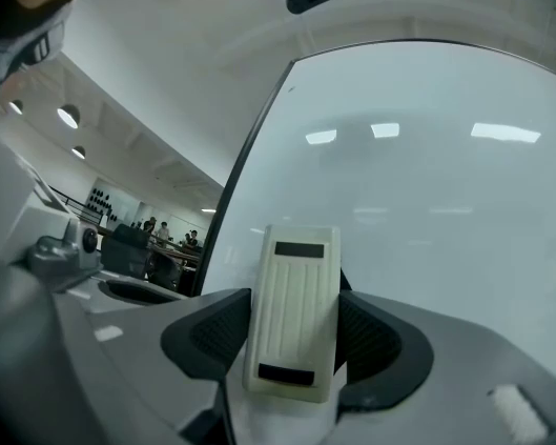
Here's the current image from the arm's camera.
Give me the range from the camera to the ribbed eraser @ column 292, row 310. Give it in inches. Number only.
3.4
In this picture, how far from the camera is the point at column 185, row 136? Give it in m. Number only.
1.919
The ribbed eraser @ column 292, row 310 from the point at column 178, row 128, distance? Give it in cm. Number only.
255.0
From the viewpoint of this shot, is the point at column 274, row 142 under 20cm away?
no
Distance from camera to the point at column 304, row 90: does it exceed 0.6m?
no
